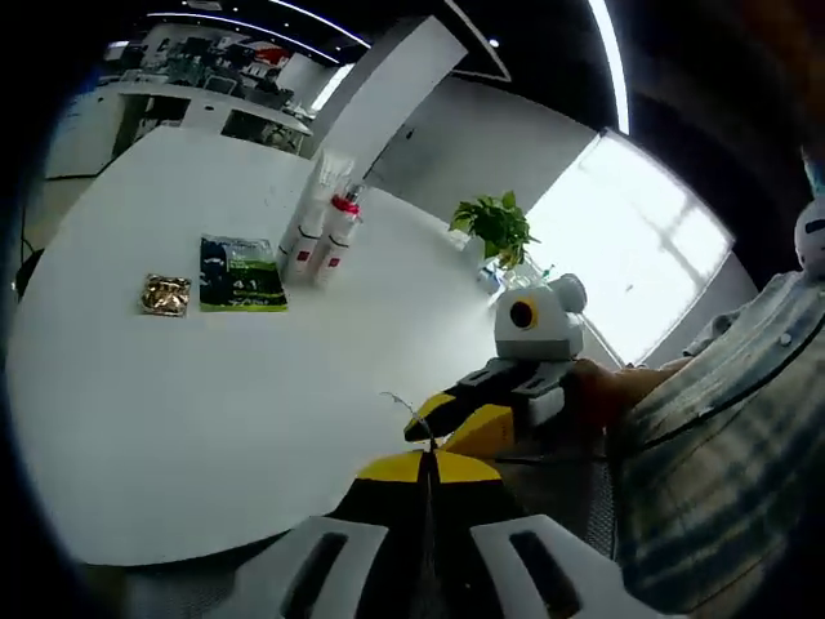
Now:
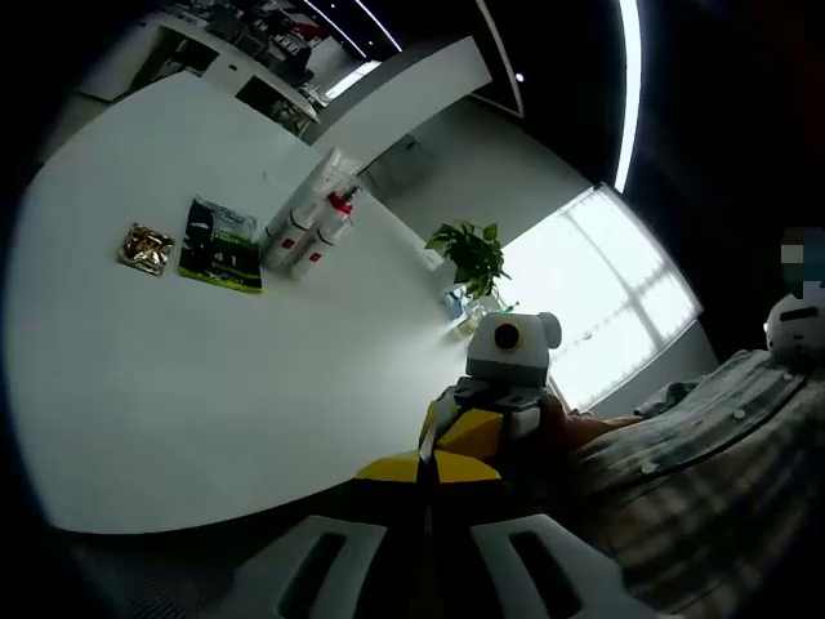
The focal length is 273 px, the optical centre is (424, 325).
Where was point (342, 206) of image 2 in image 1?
[347, 207]
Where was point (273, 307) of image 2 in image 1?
[303, 320]
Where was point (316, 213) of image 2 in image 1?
[323, 220]
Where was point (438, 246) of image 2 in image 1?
[462, 225]
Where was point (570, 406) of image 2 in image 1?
[624, 362]
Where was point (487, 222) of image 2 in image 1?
[503, 191]
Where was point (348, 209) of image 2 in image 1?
[355, 208]
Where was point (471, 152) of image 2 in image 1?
[470, 127]
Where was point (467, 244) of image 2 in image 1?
[489, 217]
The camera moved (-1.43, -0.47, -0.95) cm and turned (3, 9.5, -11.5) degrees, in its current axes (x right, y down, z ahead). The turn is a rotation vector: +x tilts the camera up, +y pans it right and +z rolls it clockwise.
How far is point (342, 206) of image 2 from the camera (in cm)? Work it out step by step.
Same point in image 1: (347, 207)
Lens distortion: too large to triangulate
Estimated depth: about 33.9 cm
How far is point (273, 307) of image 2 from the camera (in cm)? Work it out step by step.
Same point in image 1: (303, 320)
Lens distortion: too large to triangulate
Estimated depth: about 30.4 cm
